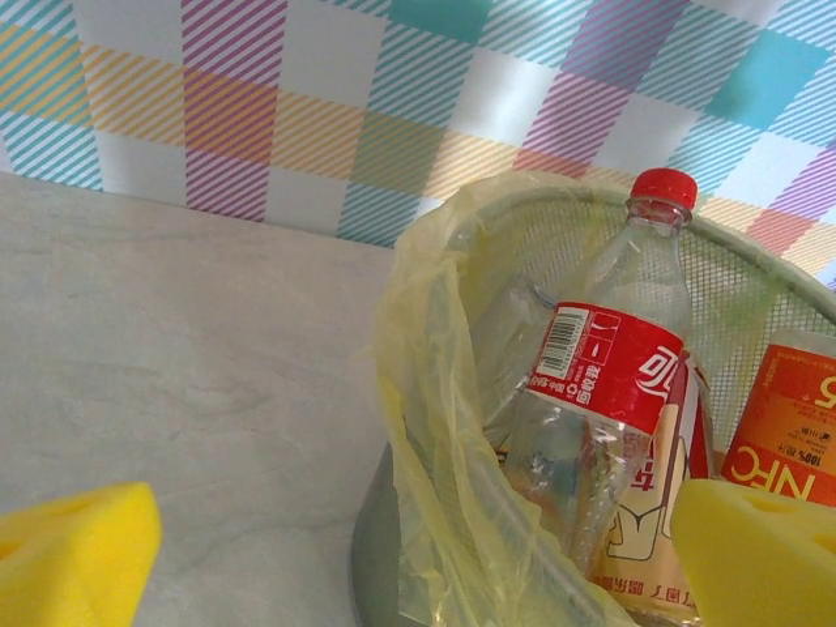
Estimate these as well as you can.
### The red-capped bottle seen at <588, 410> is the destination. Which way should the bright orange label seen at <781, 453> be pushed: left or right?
left

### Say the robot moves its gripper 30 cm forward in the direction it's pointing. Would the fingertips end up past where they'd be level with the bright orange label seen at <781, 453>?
yes

